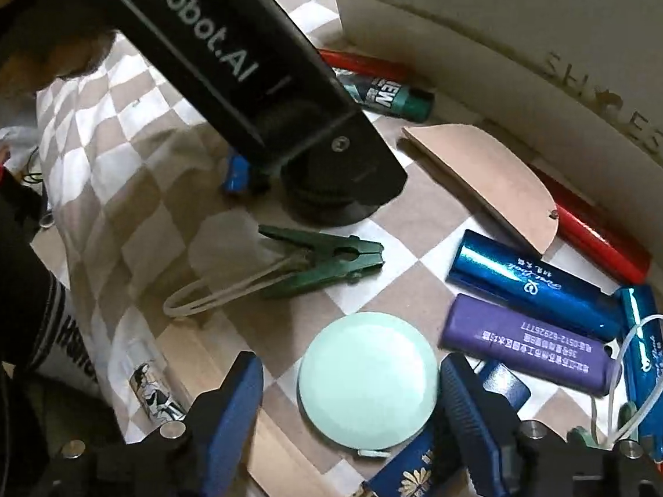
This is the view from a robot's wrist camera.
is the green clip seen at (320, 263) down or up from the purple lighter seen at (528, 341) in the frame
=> up
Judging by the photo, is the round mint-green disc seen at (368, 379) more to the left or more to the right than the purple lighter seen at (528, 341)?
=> left
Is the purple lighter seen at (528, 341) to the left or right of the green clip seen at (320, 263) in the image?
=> right
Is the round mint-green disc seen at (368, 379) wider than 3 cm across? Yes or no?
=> yes
